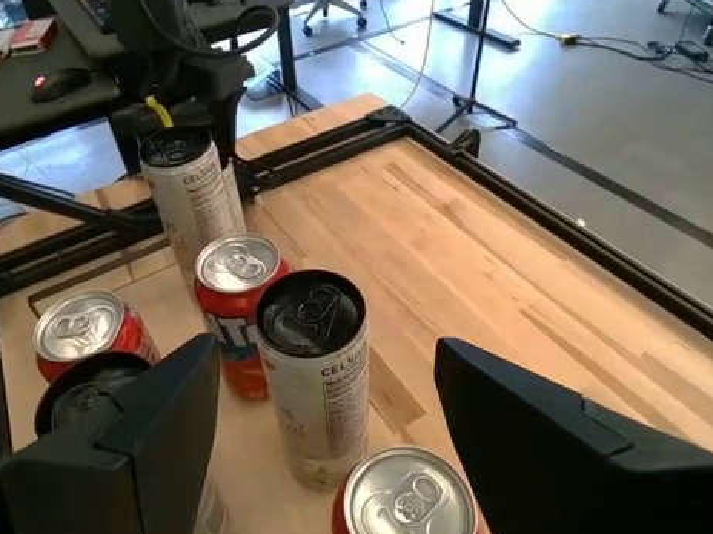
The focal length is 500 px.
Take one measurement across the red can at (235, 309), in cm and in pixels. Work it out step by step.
Physical size ≈ 10.6 cm
Edge pixels: (224, 376), (248, 234)
Size in the image = sqrt((248 - 224)^2 + (376 - 234)^2) = 144 px
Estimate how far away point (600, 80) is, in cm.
278.7
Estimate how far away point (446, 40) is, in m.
3.339
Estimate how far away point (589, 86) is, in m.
2.744
